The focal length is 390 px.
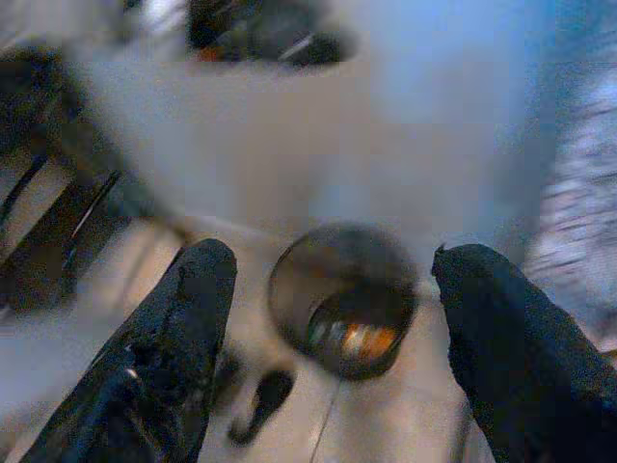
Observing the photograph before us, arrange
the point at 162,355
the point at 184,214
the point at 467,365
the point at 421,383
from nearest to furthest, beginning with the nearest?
the point at 162,355 < the point at 467,365 < the point at 421,383 < the point at 184,214

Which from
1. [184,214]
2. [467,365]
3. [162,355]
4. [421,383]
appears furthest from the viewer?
[184,214]

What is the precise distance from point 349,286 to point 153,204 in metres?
0.544

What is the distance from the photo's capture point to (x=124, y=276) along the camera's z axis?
0.985m

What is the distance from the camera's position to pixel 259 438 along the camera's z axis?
30.10 inches

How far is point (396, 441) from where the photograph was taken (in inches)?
28.56

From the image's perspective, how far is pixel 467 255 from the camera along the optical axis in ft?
0.300

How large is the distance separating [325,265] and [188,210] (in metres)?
0.371

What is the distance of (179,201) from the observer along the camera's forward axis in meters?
0.929

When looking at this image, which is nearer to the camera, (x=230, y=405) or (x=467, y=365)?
(x=467, y=365)

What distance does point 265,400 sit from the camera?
0.783 m

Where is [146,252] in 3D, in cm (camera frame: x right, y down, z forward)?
(-41.8, 6.3, 100.8)

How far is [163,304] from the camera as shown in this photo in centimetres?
7.0

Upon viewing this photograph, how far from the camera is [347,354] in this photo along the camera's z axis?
0.728 m

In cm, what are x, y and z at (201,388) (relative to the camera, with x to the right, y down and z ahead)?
(-2.0, 2.9, 7.2)

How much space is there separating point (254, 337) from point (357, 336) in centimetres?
24.2

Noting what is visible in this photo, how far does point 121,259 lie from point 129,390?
1.063m

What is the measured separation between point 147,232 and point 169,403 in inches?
41.54

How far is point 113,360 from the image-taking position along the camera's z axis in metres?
0.061

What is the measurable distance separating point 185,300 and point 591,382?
6.7cm

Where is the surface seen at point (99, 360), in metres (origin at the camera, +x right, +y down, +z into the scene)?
(-0.034, 0.021, 0.063)

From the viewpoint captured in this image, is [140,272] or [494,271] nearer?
[494,271]
